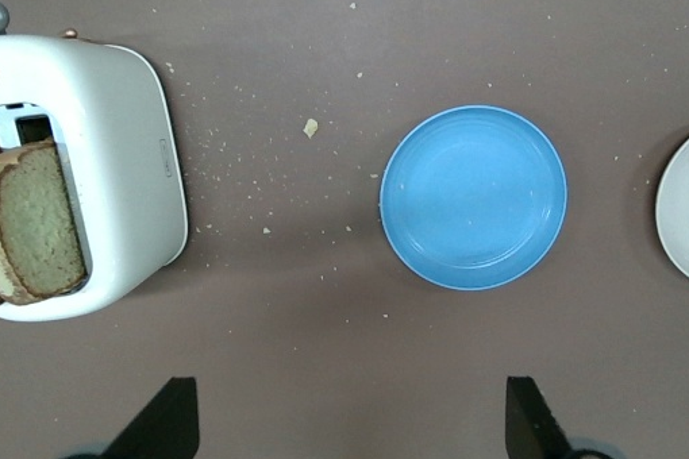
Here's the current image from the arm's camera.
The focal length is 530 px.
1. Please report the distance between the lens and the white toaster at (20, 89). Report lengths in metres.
It's about 0.379 metres away.
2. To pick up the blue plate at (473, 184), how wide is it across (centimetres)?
The blue plate at (473, 184): about 19.8 centimetres.
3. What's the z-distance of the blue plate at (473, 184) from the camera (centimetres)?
Looks like 56.4 centimetres.
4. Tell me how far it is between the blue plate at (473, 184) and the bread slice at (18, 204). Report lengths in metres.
I get 0.403 metres.
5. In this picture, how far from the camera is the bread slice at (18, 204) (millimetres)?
Close to 346 millimetres.
